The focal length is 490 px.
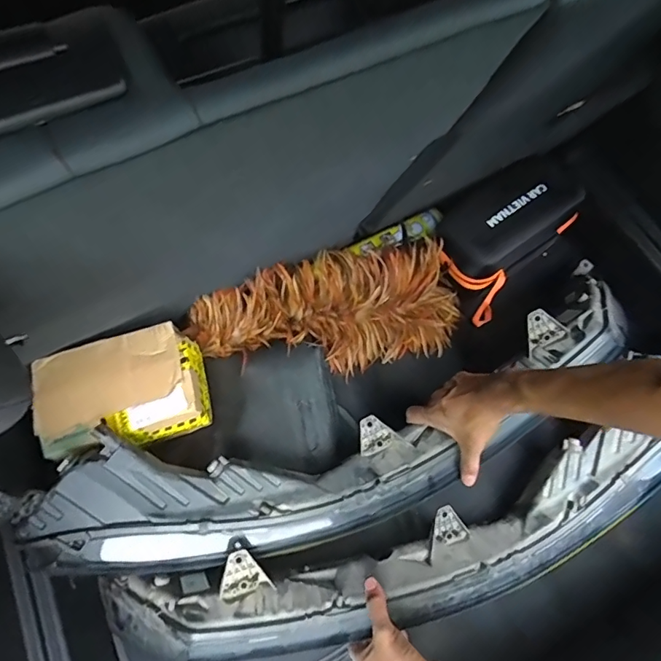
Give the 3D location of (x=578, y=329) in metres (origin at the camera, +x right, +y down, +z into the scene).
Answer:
(0.332, -0.001, 0.654)

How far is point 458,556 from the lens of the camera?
62.7cm

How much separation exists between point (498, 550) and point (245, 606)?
1.072 feet

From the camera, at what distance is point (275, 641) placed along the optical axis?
55.6 centimetres

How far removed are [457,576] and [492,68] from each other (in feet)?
1.865

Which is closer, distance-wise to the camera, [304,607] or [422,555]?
[304,607]

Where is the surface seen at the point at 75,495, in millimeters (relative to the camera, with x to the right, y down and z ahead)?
(-300, 195, 577)

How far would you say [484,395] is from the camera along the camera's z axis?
1.947 ft

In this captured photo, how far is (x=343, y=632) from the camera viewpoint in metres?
0.573

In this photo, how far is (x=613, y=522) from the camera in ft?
2.115

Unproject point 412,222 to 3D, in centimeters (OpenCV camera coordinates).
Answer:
(13.9, -18.1, 82.5)

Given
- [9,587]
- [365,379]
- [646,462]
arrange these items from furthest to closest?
[365,379]
[646,462]
[9,587]

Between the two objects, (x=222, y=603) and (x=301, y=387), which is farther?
(x=301, y=387)

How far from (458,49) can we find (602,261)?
546 mm

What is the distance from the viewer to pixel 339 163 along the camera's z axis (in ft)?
1.780

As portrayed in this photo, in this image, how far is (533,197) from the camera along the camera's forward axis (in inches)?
29.62

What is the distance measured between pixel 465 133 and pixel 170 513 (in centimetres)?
54.1

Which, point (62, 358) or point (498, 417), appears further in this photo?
point (62, 358)

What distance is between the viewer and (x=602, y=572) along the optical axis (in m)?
0.678

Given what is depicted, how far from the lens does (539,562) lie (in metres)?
0.632

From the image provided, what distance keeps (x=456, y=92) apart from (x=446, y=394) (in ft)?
1.221

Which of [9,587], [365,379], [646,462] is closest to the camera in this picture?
[9,587]

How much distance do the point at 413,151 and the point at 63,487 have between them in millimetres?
543
